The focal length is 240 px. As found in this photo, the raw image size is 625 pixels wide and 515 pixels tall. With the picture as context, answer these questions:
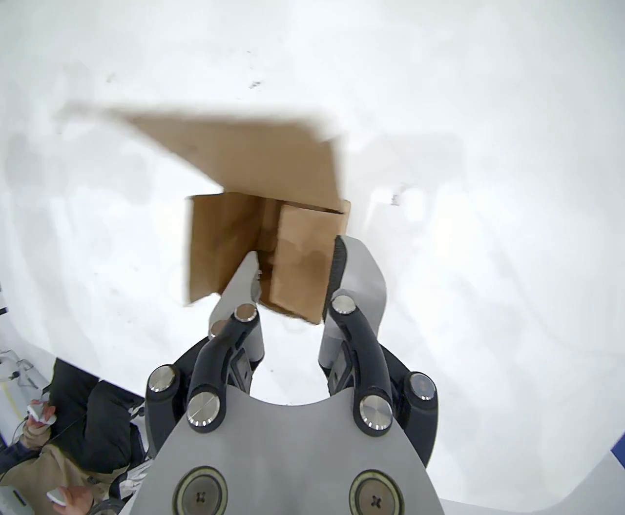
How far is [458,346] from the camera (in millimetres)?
213

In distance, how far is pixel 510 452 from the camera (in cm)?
22.7

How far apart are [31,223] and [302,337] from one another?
436 mm

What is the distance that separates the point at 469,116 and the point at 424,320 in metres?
0.176

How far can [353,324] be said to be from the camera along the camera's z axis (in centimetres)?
8.4

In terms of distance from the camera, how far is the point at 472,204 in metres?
0.179

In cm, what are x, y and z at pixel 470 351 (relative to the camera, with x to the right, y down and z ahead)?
(16.9, 9.4, 21.1)

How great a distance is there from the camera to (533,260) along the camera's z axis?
0.175 meters

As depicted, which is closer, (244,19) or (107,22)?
(244,19)

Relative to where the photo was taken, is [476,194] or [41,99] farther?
[41,99]

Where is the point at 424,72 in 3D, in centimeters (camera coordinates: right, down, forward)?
(9.9, -13.7, 16.4)

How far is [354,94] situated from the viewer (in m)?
0.182

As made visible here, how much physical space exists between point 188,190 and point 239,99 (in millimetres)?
105

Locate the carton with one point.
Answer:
(220, 235)

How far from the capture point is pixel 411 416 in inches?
2.43

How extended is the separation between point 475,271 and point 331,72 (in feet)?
0.675

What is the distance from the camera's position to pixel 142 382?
366mm

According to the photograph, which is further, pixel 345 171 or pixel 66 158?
pixel 66 158
